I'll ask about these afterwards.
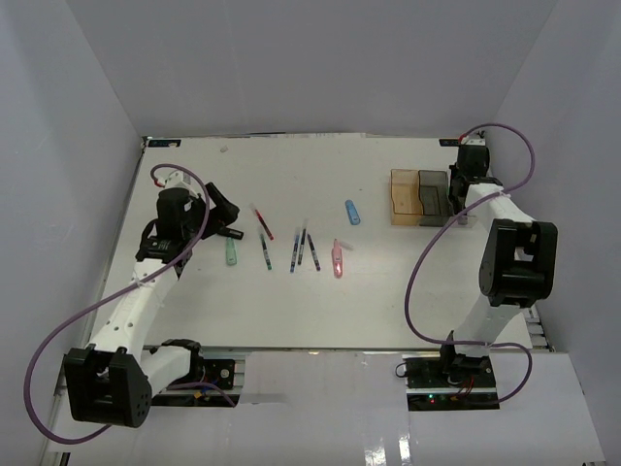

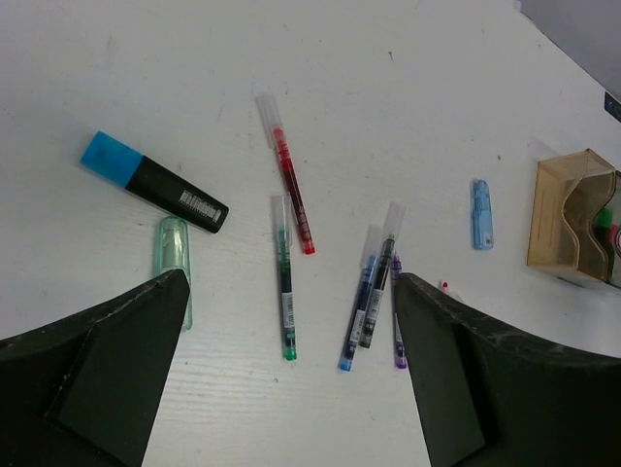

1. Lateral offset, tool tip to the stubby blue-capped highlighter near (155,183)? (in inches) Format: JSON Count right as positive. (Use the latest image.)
{"right_in": -3.9}
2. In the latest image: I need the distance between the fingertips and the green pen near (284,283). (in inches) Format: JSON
{"estimate_in": 7.0}
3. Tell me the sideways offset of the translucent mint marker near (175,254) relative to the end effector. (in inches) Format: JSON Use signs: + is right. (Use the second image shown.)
{"right_in": -3.5}
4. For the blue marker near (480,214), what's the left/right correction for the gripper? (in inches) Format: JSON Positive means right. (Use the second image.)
{"right_in": 8.5}
